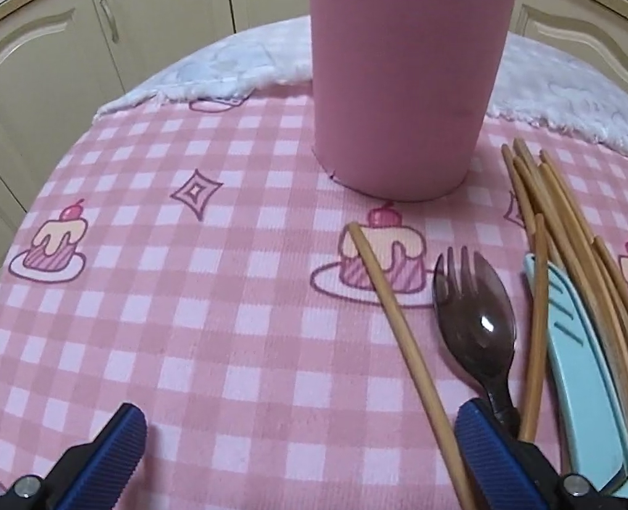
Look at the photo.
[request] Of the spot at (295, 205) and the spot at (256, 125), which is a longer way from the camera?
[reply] the spot at (256, 125)
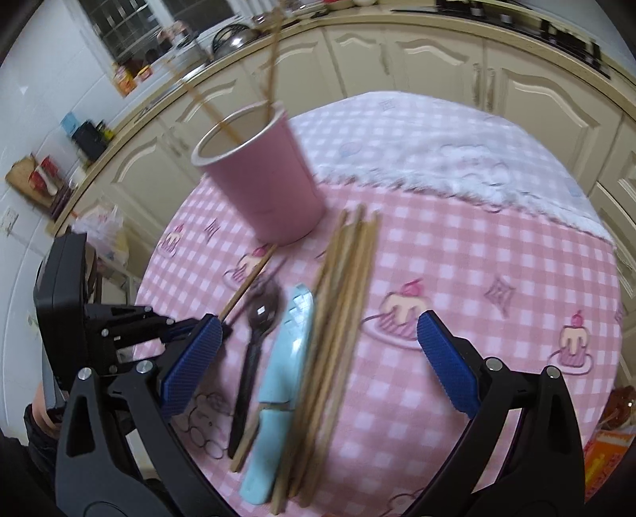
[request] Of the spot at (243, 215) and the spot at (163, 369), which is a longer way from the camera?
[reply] the spot at (243, 215)
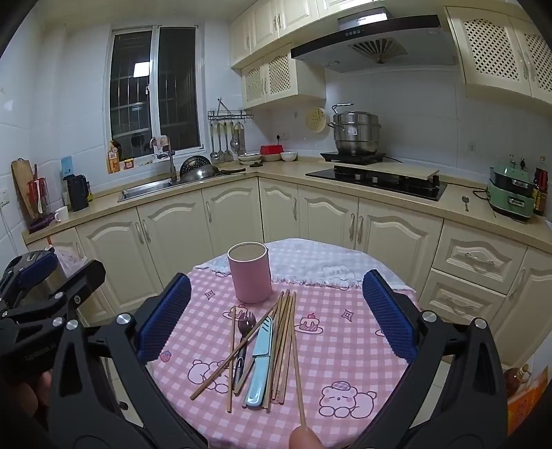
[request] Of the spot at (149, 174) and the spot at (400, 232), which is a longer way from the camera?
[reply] the spot at (149, 174)
